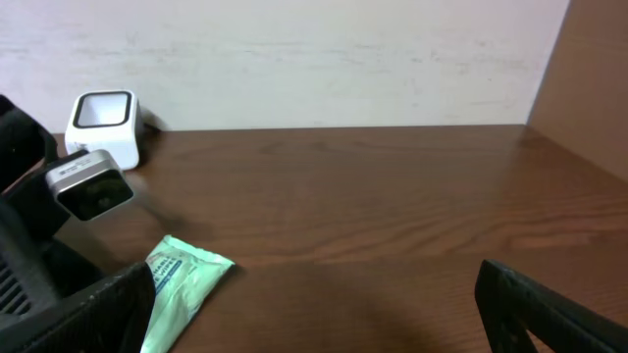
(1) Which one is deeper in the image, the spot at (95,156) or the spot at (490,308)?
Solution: The spot at (95,156) is farther.
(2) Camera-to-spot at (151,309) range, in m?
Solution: Close to 0.087 m.
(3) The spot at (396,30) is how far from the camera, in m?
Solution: Looks like 0.532 m.
